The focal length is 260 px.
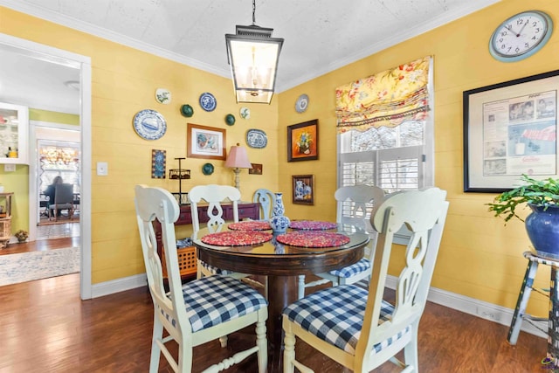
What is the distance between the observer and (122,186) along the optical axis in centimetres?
267

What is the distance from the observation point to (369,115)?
277 cm

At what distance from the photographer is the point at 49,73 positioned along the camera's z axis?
11.0 feet

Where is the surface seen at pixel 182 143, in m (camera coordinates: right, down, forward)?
(-1.15, -0.50, 3.05)

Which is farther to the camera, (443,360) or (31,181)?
(31,181)

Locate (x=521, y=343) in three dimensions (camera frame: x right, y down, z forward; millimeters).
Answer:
(1626, 1059, 1745)

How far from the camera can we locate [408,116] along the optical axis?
8.13 feet

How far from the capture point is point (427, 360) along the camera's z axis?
159cm

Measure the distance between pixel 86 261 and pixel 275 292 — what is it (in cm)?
195

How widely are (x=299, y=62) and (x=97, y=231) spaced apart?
288 cm

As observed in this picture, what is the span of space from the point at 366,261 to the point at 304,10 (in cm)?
212

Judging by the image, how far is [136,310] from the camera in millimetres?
2225

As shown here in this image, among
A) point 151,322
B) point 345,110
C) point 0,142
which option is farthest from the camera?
point 0,142

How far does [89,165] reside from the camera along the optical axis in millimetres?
2461

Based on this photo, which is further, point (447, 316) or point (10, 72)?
point (10, 72)

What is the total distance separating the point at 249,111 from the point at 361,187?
210 centimetres

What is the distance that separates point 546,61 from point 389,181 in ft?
4.56

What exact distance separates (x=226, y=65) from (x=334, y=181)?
198 centimetres

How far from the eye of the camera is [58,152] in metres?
7.64

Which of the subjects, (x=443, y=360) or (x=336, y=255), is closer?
(x=336, y=255)

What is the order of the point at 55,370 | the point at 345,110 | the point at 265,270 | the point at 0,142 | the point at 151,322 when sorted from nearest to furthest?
the point at 265,270
the point at 55,370
the point at 151,322
the point at 345,110
the point at 0,142

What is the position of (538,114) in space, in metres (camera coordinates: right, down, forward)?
(1.82, -0.50, 1.82)

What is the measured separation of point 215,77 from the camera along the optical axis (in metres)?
3.32
